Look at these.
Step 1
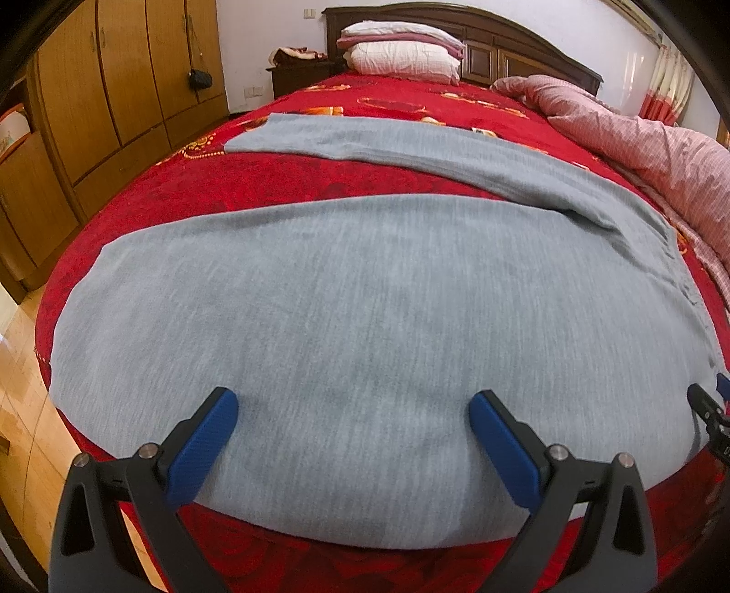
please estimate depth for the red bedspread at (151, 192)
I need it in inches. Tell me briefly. Maybe 8.6 in.
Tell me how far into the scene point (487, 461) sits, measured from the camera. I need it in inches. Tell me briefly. About 3.3 in.
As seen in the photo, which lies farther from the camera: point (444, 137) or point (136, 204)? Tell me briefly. Point (444, 137) sits farther back.
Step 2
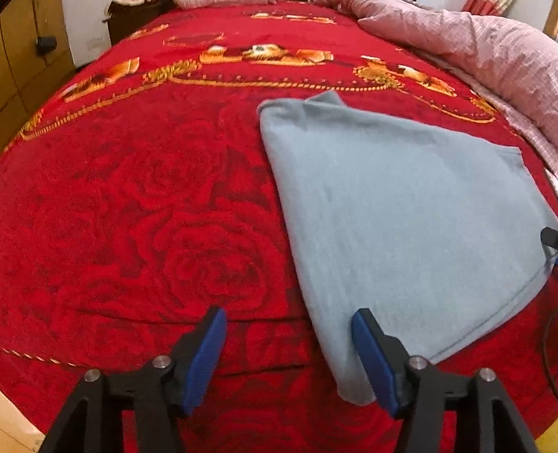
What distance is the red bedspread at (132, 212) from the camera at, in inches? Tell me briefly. 5.6 in or so.
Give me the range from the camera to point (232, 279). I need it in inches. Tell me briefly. That's 5.1 in.
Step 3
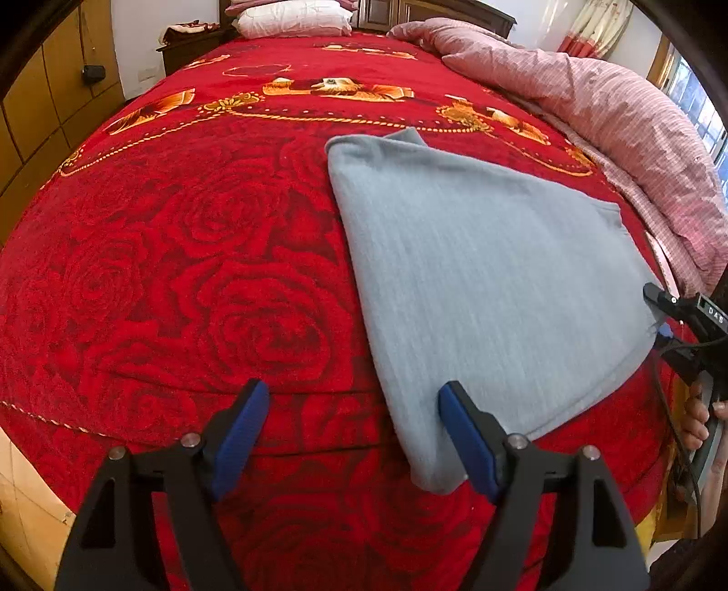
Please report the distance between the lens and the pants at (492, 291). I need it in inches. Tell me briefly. 5.5 in.
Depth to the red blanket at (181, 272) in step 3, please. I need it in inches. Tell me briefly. The camera is 5.0 in from the red blanket at (181, 272) in step 3.
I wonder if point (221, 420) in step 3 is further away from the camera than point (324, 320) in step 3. No.
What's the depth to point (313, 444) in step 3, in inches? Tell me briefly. Looks like 4.2 in.
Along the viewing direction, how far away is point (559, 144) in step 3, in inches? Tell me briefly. About 13.5 in from the camera.
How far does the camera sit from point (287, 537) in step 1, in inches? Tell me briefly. Estimated at 3.0 in.
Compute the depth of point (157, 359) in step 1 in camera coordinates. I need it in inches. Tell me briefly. I'd say 4.2 in.
